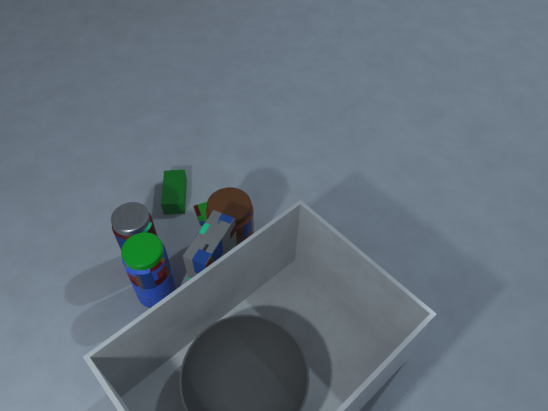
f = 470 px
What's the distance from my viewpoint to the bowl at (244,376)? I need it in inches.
Around 29.3 inches

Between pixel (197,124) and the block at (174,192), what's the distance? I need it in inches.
Around 9.5 inches

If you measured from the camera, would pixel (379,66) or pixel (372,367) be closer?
Pixel (372,367)

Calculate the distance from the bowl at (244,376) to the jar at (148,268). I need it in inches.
Around 8.9 inches

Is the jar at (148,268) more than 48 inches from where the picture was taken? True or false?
False

